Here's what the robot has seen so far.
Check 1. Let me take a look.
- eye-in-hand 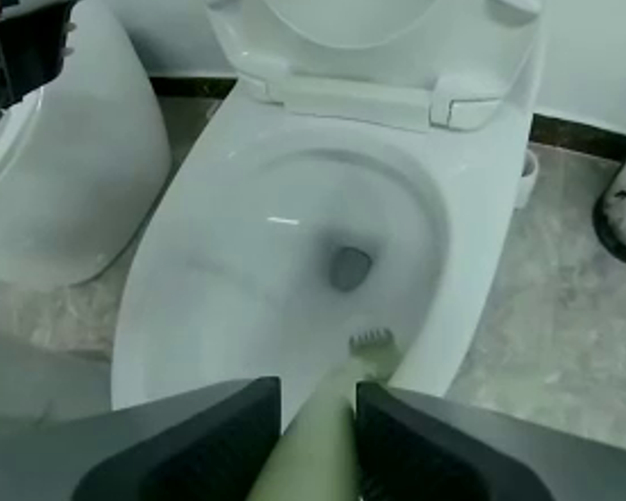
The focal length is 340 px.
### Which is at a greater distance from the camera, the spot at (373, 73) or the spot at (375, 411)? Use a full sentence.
Between the spot at (373, 73) and the spot at (375, 411), the greater distance from the camera belongs to the spot at (373, 73).

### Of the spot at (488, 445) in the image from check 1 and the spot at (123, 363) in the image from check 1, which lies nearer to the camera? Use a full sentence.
Between the spot at (488, 445) in the image from check 1 and the spot at (123, 363) in the image from check 1, the one that comes first in depth is the spot at (488, 445) in the image from check 1.

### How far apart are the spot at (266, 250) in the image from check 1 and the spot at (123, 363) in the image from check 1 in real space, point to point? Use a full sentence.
The distance separating the spot at (266, 250) in the image from check 1 and the spot at (123, 363) in the image from check 1 is roughly 229 mm.

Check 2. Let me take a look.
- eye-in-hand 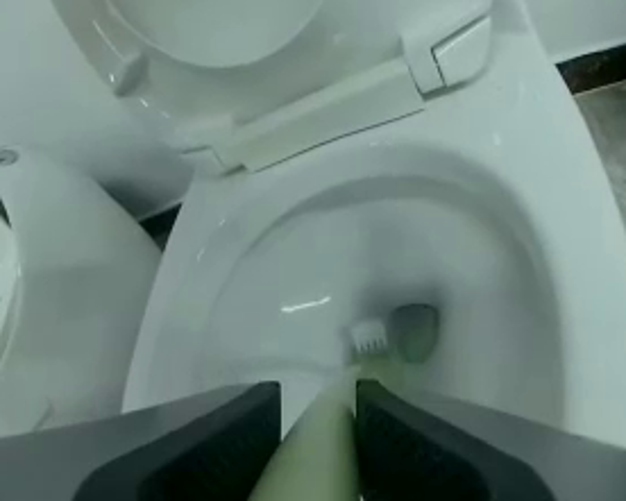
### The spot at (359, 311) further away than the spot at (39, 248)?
no

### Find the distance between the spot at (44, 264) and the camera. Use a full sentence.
The spot at (44, 264) lies at roughly 530 mm from the camera.

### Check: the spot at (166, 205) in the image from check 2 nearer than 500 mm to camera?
no

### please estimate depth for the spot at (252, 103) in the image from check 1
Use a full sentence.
The spot at (252, 103) in the image from check 1 lies at roughly 417 mm from the camera.

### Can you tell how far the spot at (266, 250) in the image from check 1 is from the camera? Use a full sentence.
The spot at (266, 250) in the image from check 1 appears at a camera distance of 468 mm.

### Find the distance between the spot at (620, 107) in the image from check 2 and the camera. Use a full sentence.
In camera coordinates, the spot at (620, 107) in the image from check 2 has a depth of 517 mm.

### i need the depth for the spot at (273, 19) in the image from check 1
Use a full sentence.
The distance from the camera to the spot at (273, 19) in the image from check 1 is 308 mm.

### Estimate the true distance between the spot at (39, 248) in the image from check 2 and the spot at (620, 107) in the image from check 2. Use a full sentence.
The spot at (39, 248) in the image from check 2 and the spot at (620, 107) in the image from check 2 sit about 1154 mm from each other.

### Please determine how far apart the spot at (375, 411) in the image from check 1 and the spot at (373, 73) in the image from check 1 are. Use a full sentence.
From the spot at (375, 411) in the image from check 1 to the spot at (373, 73) in the image from check 1 it is 329 mm.

